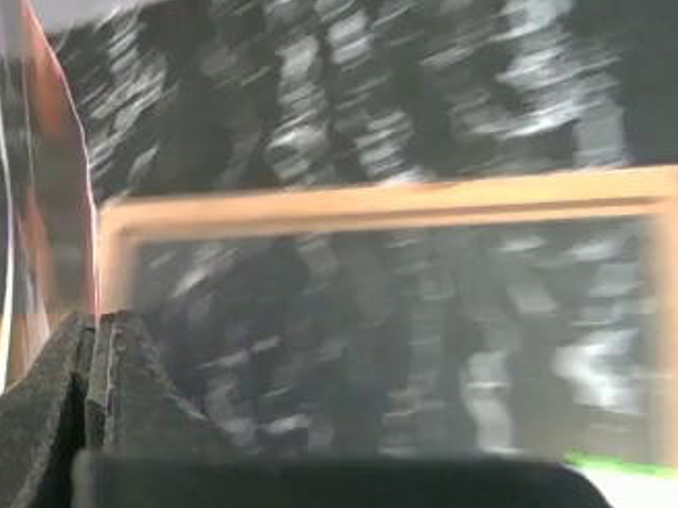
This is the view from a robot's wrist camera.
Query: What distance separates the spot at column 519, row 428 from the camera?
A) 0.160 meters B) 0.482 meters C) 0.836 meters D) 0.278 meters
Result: B)
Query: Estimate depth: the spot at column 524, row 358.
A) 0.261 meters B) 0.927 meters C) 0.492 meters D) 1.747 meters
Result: C)
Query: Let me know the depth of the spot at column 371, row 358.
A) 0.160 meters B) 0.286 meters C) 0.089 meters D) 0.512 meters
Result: D)
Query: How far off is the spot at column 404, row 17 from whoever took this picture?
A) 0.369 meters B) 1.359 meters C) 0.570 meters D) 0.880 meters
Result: C)
